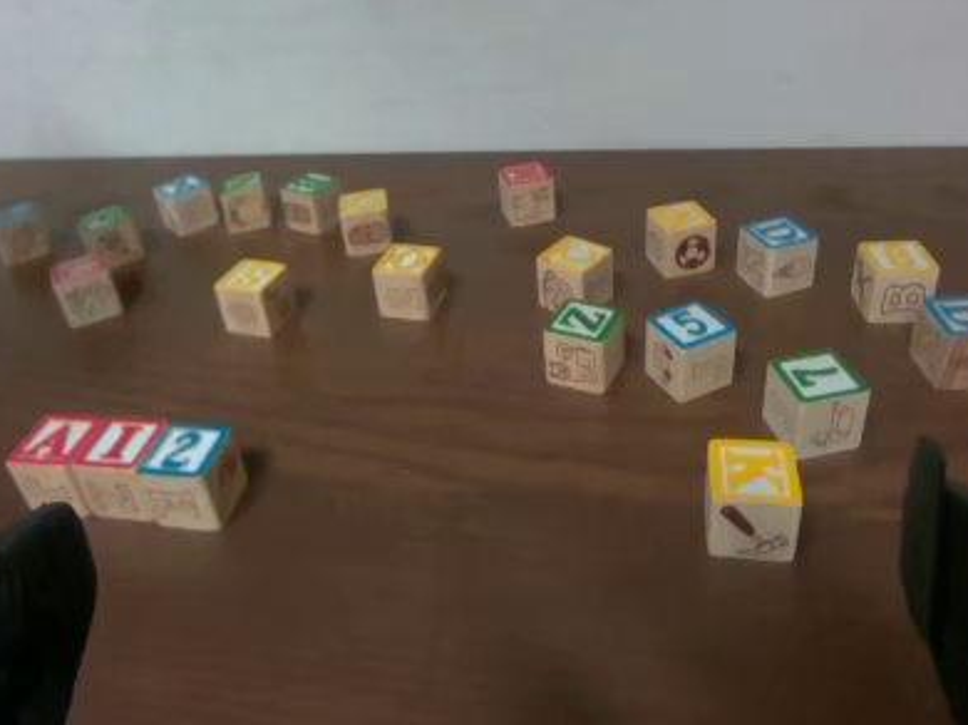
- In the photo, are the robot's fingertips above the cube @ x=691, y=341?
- No.
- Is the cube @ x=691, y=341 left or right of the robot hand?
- Right.
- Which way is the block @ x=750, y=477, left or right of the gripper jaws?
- Right.
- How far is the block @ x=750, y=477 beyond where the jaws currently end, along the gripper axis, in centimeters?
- 15.9 cm.
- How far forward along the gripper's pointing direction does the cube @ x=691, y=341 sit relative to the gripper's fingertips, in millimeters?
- 240 mm.
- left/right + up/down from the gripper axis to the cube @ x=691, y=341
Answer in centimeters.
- 9.1 cm right and 10.3 cm down.
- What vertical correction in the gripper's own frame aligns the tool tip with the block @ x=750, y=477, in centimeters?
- 11.4 cm down.
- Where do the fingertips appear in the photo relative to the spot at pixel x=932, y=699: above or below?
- Above.
